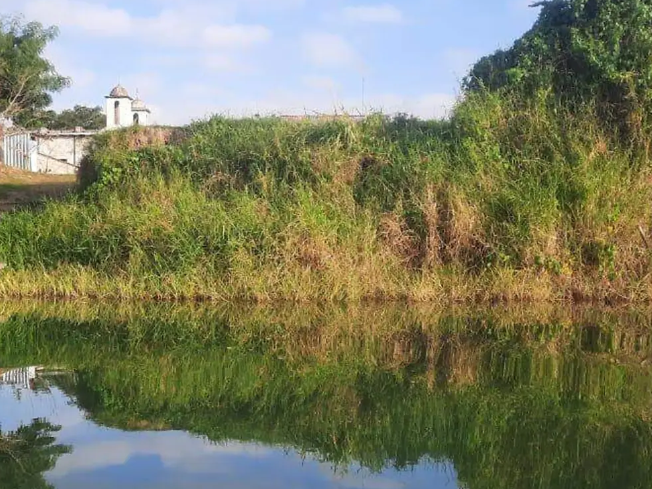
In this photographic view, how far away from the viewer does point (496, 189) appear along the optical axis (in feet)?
39.3

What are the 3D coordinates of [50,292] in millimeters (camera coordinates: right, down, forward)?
(-3861, 672, 10793)

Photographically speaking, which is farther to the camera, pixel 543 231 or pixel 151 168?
pixel 151 168

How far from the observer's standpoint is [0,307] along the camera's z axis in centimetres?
997

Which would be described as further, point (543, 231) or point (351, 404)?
point (543, 231)

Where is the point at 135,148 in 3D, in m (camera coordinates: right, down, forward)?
(-3.65, -1.85, 14.97)

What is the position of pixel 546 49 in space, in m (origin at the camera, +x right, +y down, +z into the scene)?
(3.59, -3.22, 13.77)

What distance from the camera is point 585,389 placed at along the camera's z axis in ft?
20.4

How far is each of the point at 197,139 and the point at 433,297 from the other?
6.02 m

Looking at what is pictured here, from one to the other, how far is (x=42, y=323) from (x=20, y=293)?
7.44 ft

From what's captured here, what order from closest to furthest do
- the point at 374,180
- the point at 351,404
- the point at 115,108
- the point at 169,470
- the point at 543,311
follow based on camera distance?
the point at 169,470 < the point at 351,404 < the point at 543,311 < the point at 374,180 < the point at 115,108

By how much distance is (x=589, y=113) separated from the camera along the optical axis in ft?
42.7

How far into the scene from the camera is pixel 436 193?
39.8 ft

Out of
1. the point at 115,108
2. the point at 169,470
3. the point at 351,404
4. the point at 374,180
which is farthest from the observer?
the point at 115,108

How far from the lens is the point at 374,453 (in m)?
4.66

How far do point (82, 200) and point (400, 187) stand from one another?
18.8 ft

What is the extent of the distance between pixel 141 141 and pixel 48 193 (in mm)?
4387

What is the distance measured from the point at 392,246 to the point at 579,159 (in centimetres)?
309

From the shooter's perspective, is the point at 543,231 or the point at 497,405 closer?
the point at 497,405

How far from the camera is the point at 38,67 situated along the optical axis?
23.7 meters

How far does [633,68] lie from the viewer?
13.2 meters

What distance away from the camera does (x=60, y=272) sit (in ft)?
36.7

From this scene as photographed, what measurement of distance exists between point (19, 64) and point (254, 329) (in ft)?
58.4
